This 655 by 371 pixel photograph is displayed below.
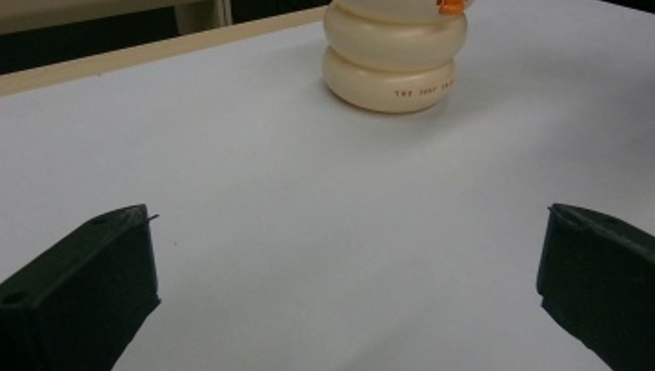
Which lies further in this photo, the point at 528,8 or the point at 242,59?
the point at 528,8

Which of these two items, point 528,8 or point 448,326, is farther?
point 528,8

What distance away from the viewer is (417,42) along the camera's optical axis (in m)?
0.262

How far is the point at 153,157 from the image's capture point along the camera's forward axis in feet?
0.793

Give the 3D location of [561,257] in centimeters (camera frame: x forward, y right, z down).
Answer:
(8.2, 4.8, 1.5)

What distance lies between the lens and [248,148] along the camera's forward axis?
25.4cm

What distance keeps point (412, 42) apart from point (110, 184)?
207 millimetres

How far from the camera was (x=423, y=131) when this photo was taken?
28.1 cm

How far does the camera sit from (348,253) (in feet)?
0.646

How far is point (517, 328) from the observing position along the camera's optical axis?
0.173 m

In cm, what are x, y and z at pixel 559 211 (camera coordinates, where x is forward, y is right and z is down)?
(8.3, 4.8, 0.5)

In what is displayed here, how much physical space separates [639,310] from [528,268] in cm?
13.9

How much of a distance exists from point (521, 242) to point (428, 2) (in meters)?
0.151

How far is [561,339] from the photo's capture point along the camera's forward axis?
0.561 ft

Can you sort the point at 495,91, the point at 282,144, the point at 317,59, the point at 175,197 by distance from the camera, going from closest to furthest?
the point at 175,197
the point at 282,144
the point at 495,91
the point at 317,59

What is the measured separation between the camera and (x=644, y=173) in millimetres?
261

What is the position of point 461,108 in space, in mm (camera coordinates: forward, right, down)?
(309, 103, -60)

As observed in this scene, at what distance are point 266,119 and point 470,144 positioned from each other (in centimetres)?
14.3

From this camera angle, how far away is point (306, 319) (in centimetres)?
16.9

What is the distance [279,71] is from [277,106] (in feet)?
0.186

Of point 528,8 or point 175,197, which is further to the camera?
point 528,8

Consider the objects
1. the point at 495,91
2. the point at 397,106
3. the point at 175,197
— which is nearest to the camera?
the point at 175,197

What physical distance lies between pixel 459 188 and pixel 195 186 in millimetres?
156
